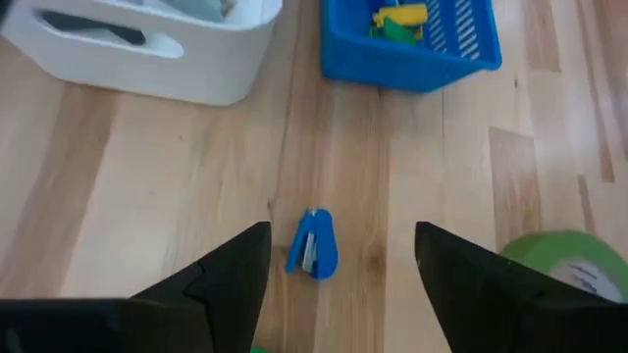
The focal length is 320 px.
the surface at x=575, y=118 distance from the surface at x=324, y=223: 27 cm.
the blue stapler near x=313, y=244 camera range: 18 cm.
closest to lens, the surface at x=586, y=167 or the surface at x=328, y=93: The surface at x=328, y=93.
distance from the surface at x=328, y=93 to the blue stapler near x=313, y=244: 11 cm.
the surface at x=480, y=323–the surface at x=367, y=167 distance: 15 cm.
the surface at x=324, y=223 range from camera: 18 cm.
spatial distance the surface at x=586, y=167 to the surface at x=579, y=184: 2 cm.
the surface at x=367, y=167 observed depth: 22 cm.
